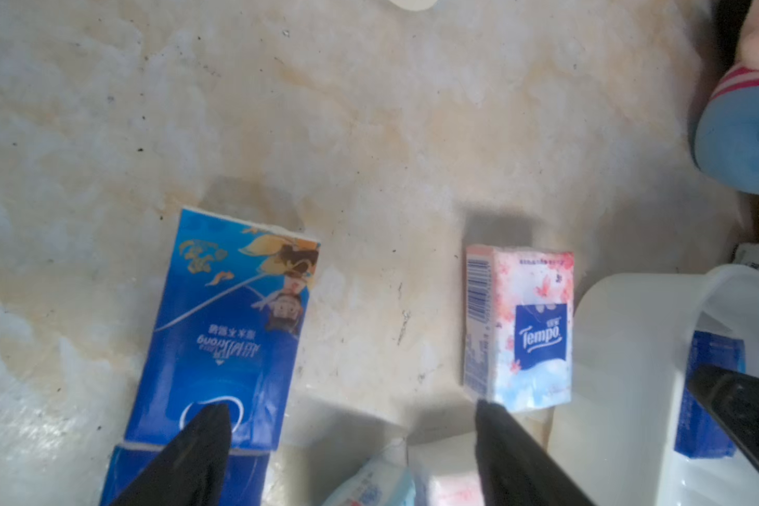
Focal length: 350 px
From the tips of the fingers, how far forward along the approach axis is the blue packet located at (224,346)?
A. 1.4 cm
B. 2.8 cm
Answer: B
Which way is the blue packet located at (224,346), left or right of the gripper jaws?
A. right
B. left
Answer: B
